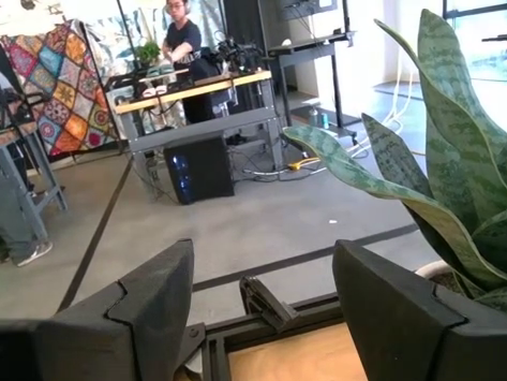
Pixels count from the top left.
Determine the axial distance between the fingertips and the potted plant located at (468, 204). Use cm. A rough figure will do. 8
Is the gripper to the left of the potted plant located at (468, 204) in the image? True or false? True.
